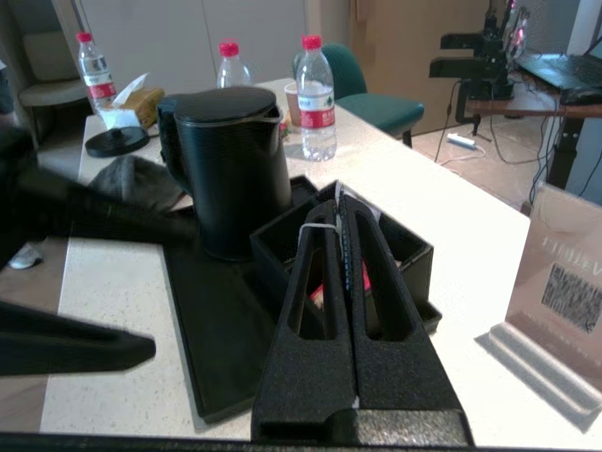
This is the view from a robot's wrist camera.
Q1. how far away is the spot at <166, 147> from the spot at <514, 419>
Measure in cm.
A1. Looks like 47.7 cm.

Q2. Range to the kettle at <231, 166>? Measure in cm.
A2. I'd say 46.3 cm.

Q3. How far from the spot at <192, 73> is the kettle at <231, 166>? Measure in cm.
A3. About 199.8 cm.

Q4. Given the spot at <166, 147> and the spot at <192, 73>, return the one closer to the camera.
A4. It's the spot at <166, 147>.

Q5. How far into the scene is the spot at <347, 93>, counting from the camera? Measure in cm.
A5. Maybe 187.0 cm.

